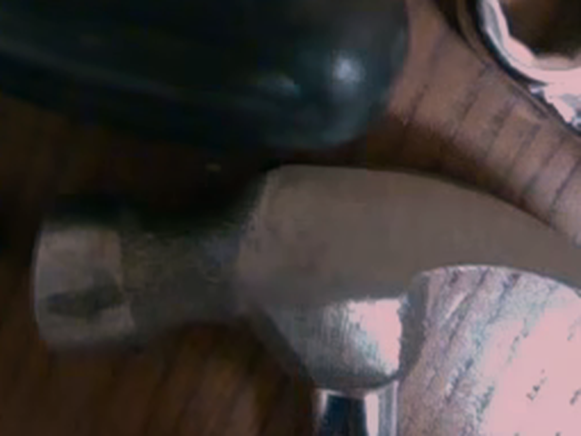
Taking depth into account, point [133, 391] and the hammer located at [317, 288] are 3.5 centimetres apart.
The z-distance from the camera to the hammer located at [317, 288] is 6.6 centimetres.
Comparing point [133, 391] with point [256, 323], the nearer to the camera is point [256, 323].
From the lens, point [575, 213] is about 8.6 centimetres away.
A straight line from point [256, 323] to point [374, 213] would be 1.5 centimetres long.
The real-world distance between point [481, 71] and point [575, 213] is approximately 2.0 centimetres.
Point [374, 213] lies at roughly 6.8 centimetres from the camera.
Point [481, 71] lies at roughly 8.2 centimetres from the camera.
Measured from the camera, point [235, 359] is 8.9 centimetres away.
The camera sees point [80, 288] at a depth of 7.0 centimetres.
